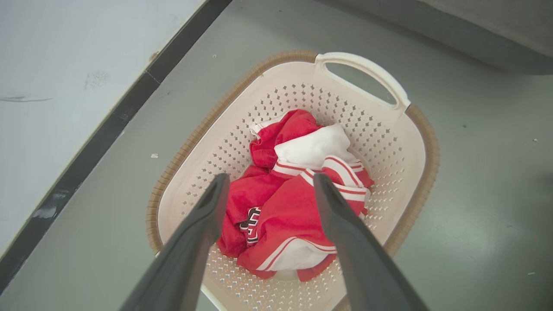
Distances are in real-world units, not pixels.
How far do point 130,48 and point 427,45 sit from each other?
22.75 inches

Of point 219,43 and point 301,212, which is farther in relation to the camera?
point 219,43

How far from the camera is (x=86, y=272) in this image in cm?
36.3

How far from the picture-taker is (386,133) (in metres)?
0.26

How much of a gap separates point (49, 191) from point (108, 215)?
0.13 m

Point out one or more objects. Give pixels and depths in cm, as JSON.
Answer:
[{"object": "red fabric", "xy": [294, 203], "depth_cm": 25.5}]

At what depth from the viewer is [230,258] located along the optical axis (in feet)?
0.94

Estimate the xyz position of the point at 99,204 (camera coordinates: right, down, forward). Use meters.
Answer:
(-0.348, 0.108, 0.401)

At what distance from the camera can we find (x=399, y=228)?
0.19 meters

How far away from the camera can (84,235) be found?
38.5 centimetres

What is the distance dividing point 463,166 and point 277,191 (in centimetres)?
32.7

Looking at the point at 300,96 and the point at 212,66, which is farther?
the point at 212,66

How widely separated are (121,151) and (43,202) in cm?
17.5

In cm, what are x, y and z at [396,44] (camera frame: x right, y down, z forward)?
(24.6, -21.7, 42.5)

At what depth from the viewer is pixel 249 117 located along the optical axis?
0.987ft

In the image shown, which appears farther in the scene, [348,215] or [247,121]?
[247,121]

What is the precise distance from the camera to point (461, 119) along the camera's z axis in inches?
14.66

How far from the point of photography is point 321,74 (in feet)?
0.86
